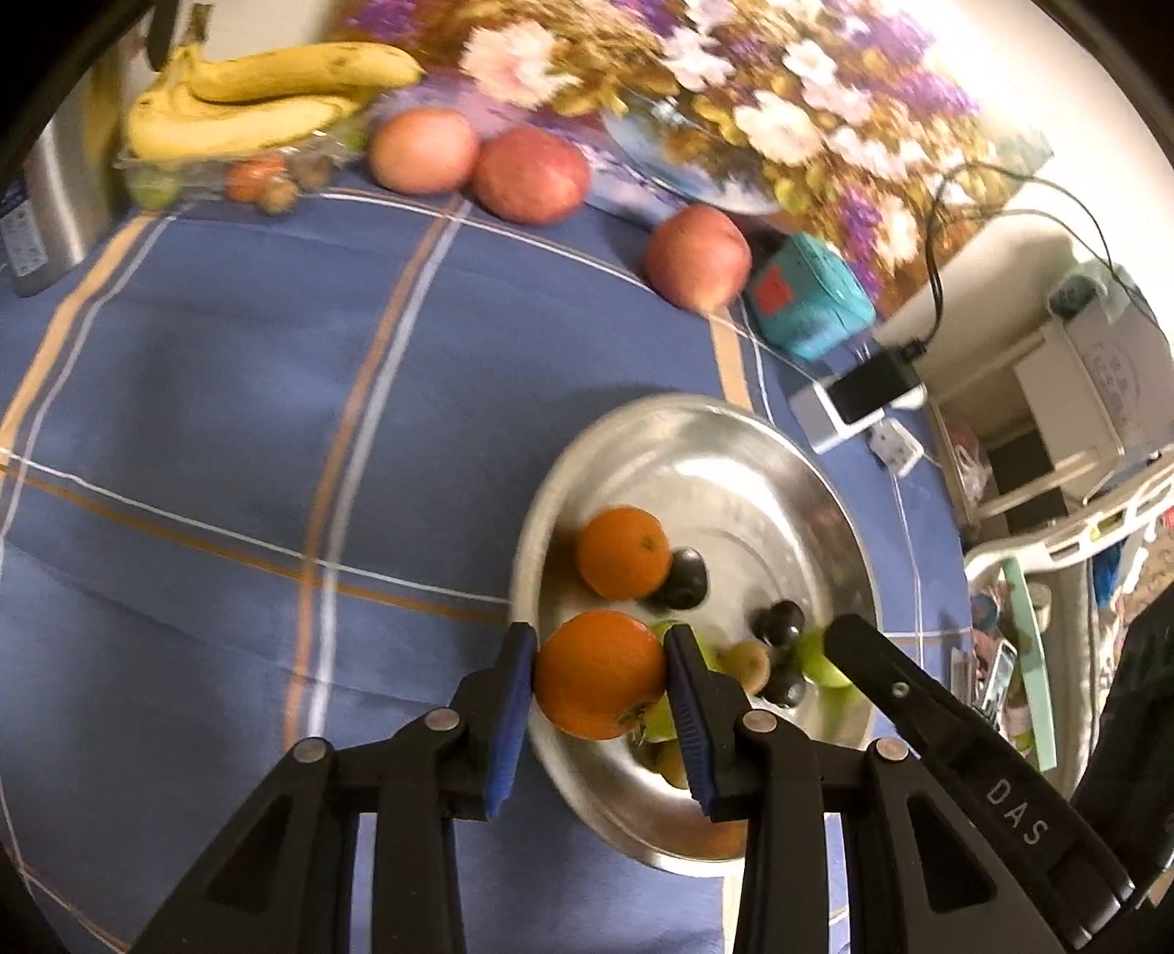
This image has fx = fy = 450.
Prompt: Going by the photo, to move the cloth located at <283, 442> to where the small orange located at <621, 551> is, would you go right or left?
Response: Right.

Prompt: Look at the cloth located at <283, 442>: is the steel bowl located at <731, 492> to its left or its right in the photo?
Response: Right.

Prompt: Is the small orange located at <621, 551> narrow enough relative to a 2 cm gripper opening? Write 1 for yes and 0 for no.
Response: 0

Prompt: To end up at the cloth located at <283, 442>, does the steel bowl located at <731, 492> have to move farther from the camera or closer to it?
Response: Closer.

